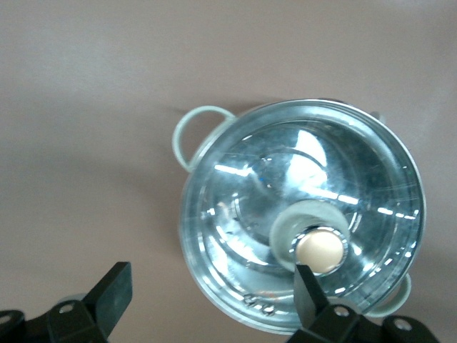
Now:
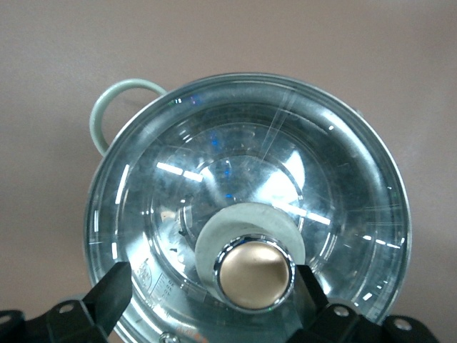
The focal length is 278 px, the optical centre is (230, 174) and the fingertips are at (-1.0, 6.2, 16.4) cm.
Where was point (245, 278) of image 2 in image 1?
[315, 254]
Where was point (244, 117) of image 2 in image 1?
[280, 124]
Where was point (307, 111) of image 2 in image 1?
[332, 120]
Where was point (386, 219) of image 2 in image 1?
[404, 195]
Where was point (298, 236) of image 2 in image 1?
[344, 220]
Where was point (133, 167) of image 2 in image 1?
[208, 176]
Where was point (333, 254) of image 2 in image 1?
[360, 227]
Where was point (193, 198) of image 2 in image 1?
[243, 191]
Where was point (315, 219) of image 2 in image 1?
[345, 201]
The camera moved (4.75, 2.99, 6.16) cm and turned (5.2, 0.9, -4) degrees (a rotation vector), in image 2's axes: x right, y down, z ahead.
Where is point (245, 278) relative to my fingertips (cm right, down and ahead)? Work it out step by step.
Same point in image 1: (315, 254)
Lens distortion: small
With the camera's turn undone = (315, 254) rotated by (-5.2, -0.9, 4) degrees = (306, 288)
Parallax in x = 306 − 245 = 61 px
Pixels from centre = 306 − 230 = 76 px
Depth = (focal length × move right − pixels from centre × move ahead) / parallax = (278 × 4.75 − 76 × 6.16) / 61 = (1320.5 − 468.16) / 61 = 852.34 / 61 = 14.0 cm
Right of the camera = (x − centre x) × depth / focal length = (245 − 230) × 14.0 / 278 = 0.8 cm
Down from the camera = (y − centre y) × depth / focal length = (278 − 174) × 14.0 / 278 = 5.2 cm
Offset = (right, down, depth) − fingertips = (0.8, 5.2, 14.0) − (-1.0, 6.2, 16.4) = (1.8, -1.0, -2.4) cm
Between the fingers? maybe
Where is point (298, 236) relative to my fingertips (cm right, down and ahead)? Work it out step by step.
Same point in image 1: (344, 220)
Lens distortion: small
With the camera's turn undone = (344, 220) rotated by (-5.2, -0.9, 4) degrees = (337, 254)
Parallax in x = 337 − 298 = 39 px
Pixels from centre = 337 − 230 = 107 px
Depth = (focal length × move right − pixels from centre × move ahead) / parallax = (278 × 4.75 − 107 × 6.16) / 39 = (1320.5 − 659.12) / 39 = 661.38 / 39 = 17.0 cm
Right of the camera = (x − centre x) × depth / focal length = (298 − 230) × 17.0 / 278 = 4.2 cm
Down from the camera = (y − centre y) × depth / focal length = (236 − 174) × 17.0 / 278 = 3.8 cm
Offset = (right, down, depth) − fingertips = (4.2, 3.8, 17.0) − (-1.0, 6.2, 16.4) = (5.2, -2.4, 0.6) cm
Between the fingers? no
